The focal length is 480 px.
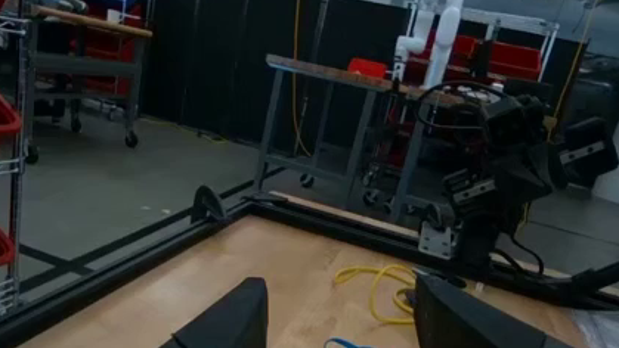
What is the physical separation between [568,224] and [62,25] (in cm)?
438.0

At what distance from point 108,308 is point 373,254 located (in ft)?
1.339

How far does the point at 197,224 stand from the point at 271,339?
26.1 cm

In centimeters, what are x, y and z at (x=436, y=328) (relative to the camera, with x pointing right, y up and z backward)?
(2.5, -3.0, -9.1)

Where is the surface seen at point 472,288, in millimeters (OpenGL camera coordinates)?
(234, -165, -680)

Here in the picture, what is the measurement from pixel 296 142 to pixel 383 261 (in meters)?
2.954

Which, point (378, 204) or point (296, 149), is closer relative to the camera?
point (378, 204)

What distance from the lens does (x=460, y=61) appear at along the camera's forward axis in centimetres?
363.5

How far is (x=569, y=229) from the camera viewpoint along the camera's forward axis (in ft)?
13.174

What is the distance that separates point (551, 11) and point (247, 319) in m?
5.394

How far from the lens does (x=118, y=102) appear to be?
443.3 centimetres

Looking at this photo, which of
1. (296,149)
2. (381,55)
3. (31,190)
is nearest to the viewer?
(31,190)

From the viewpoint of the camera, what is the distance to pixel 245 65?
4609 mm

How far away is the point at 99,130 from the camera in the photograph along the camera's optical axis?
14.288 ft

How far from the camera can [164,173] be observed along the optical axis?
346.5 centimetres

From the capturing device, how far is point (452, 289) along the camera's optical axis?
0.096 meters

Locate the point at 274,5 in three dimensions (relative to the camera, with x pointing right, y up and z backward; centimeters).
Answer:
(-32.3, 151.5, -444.2)

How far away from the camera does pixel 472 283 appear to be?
70.0 cm

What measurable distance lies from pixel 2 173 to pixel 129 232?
1.272 meters

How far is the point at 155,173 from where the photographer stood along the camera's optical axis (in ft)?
11.233

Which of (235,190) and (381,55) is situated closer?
(235,190)

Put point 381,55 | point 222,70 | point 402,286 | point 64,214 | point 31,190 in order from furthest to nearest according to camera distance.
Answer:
point 222,70 > point 381,55 > point 31,190 > point 64,214 > point 402,286

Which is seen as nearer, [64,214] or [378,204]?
[64,214]
